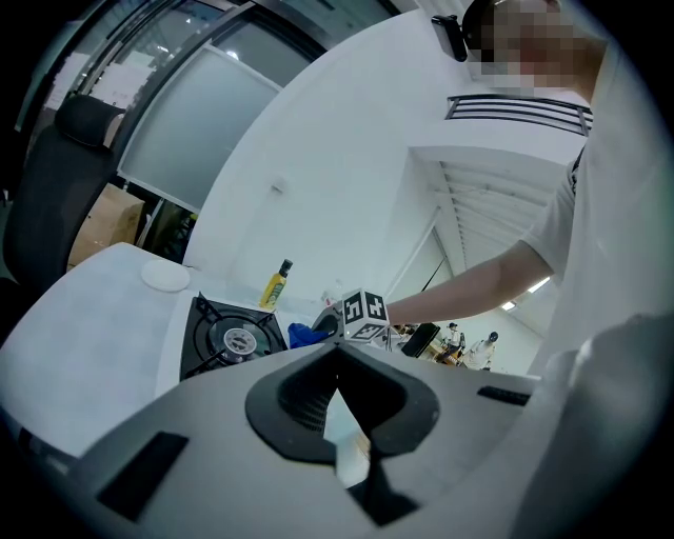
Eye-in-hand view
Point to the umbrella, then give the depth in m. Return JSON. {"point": null, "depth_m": null}
